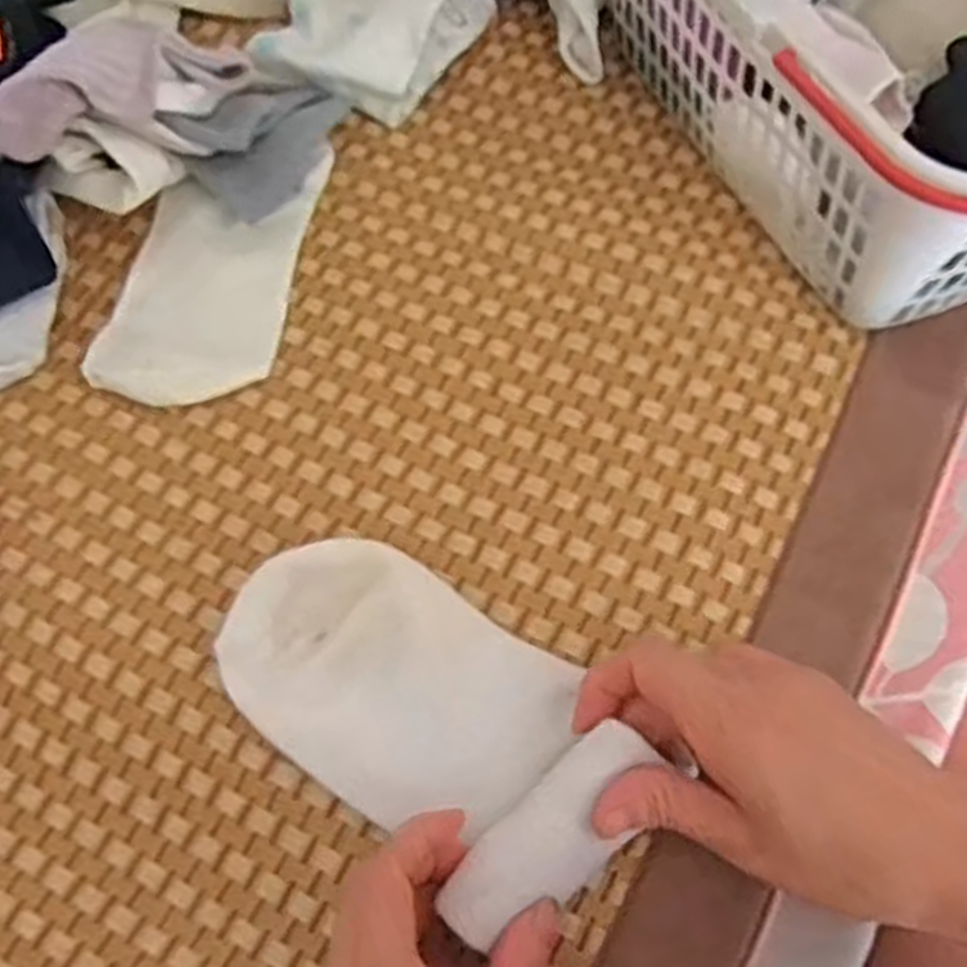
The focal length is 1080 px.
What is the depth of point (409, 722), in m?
0.377
